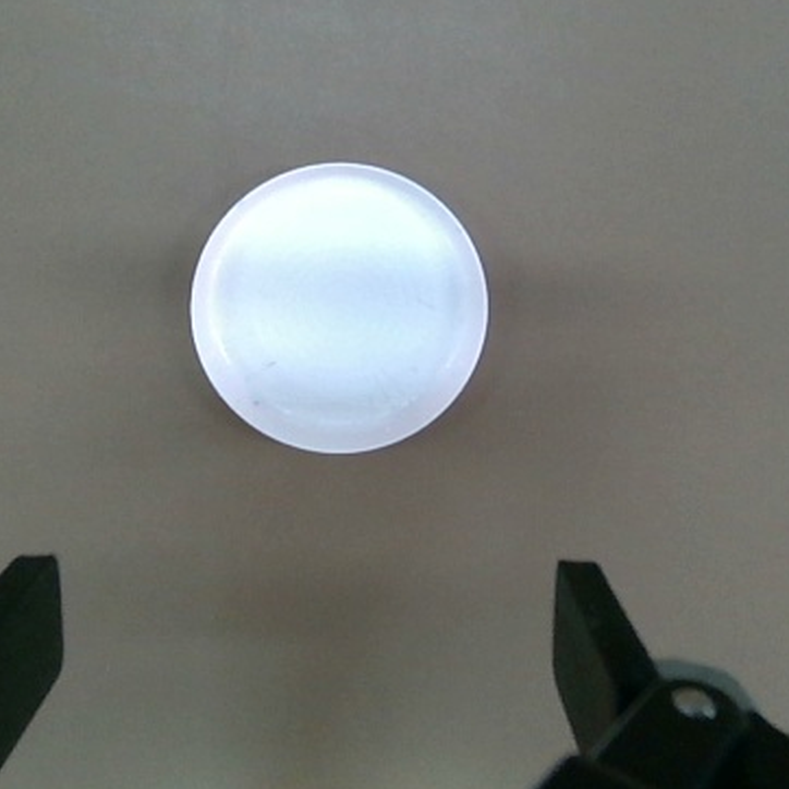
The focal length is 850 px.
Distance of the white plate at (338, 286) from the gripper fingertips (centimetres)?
37.9
